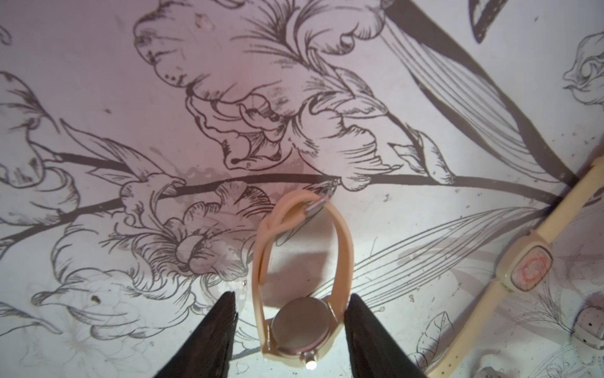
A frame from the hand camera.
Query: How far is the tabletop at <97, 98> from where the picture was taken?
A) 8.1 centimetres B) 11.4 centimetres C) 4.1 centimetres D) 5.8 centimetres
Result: A
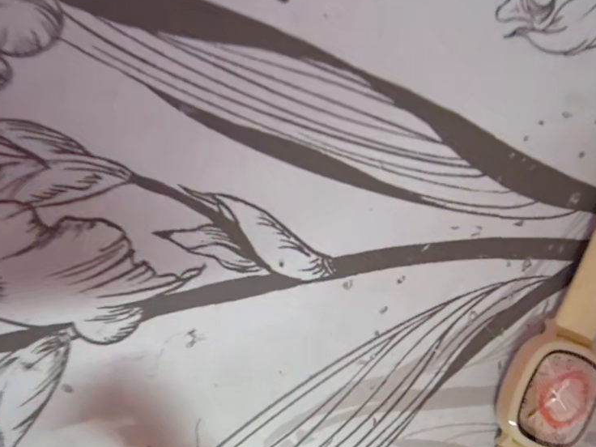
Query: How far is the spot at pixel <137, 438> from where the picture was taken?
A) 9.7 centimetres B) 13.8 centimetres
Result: B
